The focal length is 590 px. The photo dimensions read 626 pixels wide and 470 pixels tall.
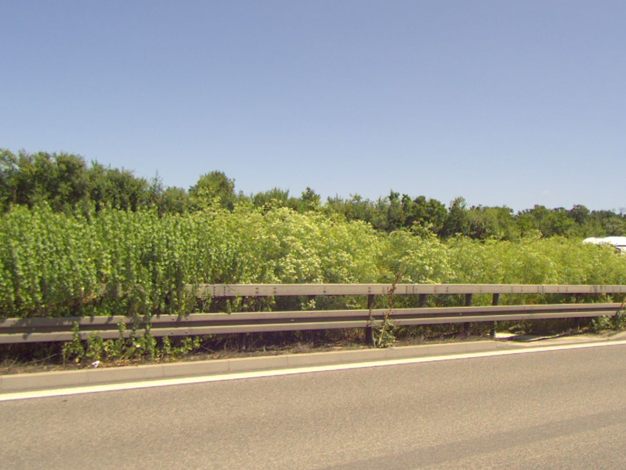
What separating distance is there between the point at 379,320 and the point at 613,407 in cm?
466

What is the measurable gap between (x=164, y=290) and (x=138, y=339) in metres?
0.91

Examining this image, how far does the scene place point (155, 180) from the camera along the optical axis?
3584 cm

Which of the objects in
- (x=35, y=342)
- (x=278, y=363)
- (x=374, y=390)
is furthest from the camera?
(x=278, y=363)

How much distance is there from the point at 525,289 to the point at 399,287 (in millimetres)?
4776

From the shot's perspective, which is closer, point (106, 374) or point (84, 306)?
point (106, 374)

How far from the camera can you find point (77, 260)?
25.3 ft

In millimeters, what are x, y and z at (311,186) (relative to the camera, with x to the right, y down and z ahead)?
(-156, -3277, 42779)

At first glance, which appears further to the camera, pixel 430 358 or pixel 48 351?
pixel 430 358

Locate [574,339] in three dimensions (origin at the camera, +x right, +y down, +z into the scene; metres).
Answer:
(5.61, 2.16, 12.89)

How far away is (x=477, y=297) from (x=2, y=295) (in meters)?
9.71

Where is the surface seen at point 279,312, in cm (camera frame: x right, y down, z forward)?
(-54, 121, 955)

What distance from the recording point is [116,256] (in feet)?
26.3

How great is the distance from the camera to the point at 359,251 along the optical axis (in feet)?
37.8

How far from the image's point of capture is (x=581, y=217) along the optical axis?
63347 millimetres

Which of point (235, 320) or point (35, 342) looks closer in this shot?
point (35, 342)

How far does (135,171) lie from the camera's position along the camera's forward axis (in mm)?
34781

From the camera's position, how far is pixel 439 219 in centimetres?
4999

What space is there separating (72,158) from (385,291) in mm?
26261

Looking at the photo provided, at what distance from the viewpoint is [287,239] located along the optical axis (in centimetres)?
1028

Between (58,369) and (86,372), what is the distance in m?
0.35

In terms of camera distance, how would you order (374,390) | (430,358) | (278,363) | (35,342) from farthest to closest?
1. (430,358)
2. (278,363)
3. (35,342)
4. (374,390)

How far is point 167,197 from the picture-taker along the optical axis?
36.5 metres
